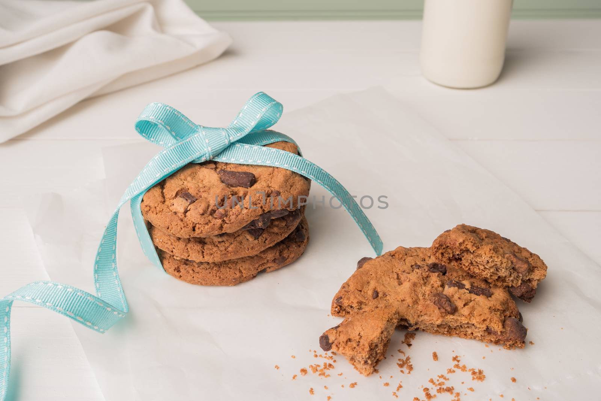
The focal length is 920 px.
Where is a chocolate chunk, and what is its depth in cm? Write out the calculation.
Position in the image: (237, 178)
Endpoints: (219, 175), (255, 180)
Apparent size = sqrt((255 - 219)^2 + (180 - 175)^2) = 36 px
True size ≈ 1.7 cm
Distance = focal length * true size / apparent size = 920 * 1.7 / 36 = 43.4 cm
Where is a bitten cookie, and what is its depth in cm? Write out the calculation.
Position in the image: (416, 306)
Endpoints: (332, 309), (514, 304)
Apparent size = sqrt((514 - 332)^2 + (309 - 304)^2) = 182 px
True size ≈ 8.1 cm
Distance = focal length * true size / apparent size = 920 * 8.1 / 182 = 40.9 cm
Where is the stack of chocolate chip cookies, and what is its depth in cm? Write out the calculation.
Position in the image: (228, 220)
Endpoints: (150, 232), (303, 209)
Apparent size = sqrt((303 - 150)^2 + (232 - 209)^2) = 155 px
True size ≈ 7.2 cm
Distance = focal length * true size / apparent size = 920 * 7.2 / 155 = 42.7 cm
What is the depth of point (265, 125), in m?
0.449
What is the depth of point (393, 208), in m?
0.486
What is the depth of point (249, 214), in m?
0.410
